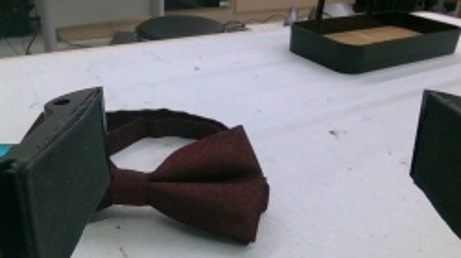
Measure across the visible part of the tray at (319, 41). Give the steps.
True size ≈ 19.8 cm
Opposite edges: (292, 50), (459, 34)
Size in the image = √((459 − 292)² + (50 − 34)²) = 168 px
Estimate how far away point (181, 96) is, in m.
0.324
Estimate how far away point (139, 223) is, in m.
0.189
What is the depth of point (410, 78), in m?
0.389
